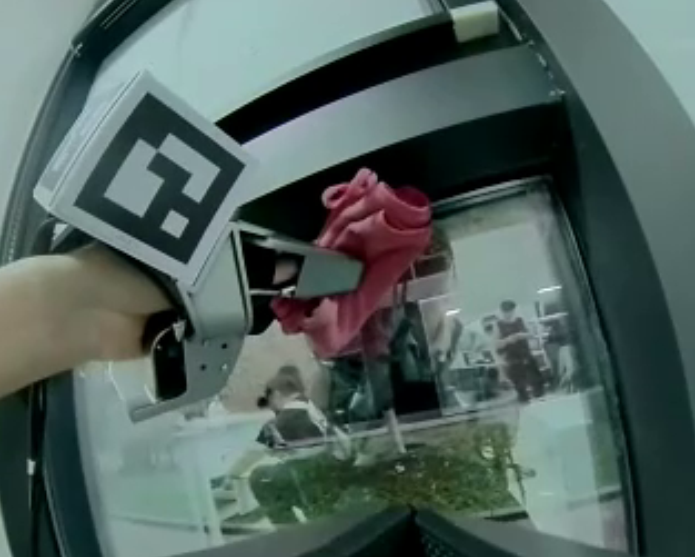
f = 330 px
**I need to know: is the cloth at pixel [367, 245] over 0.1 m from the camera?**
yes

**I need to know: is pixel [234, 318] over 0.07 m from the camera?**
yes

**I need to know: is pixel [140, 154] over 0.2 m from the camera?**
no

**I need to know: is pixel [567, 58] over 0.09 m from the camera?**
yes

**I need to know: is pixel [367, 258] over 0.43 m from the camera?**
no

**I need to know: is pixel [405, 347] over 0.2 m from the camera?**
yes

